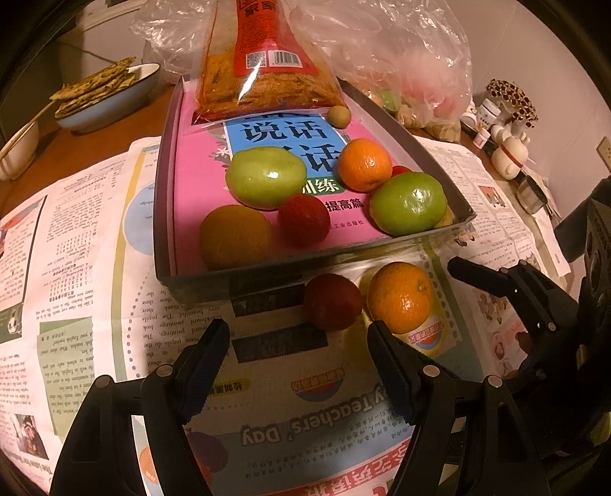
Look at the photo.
Edge to edge, the dark red fruit spans 31 millimetres.
In this image, the depth of the shallow grey box is roughly 126 millimetres.
Comparing how far the snack bag and the dark red fruit are from the camera, the farther is the snack bag.
